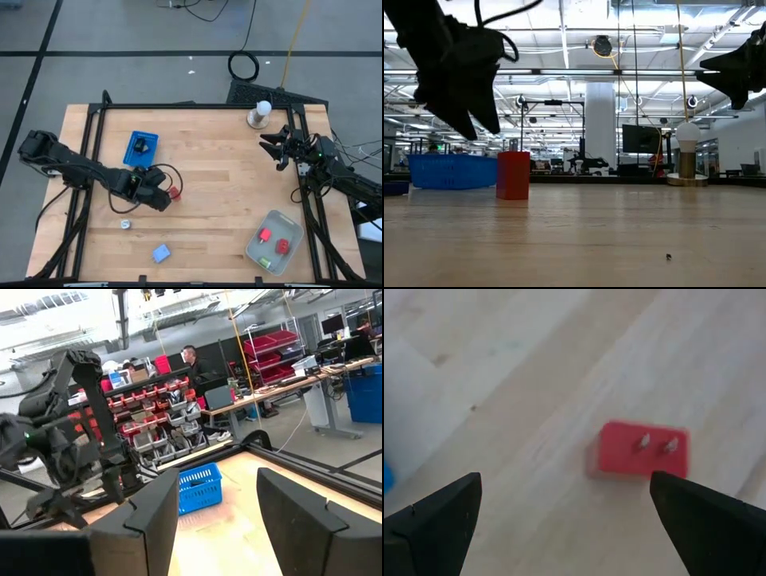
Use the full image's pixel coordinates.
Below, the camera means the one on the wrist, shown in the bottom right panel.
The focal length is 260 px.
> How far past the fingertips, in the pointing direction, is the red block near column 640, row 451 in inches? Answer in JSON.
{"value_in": 0.9}
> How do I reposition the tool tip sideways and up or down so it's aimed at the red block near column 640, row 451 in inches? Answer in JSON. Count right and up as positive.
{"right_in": 1.6, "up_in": 0.1}
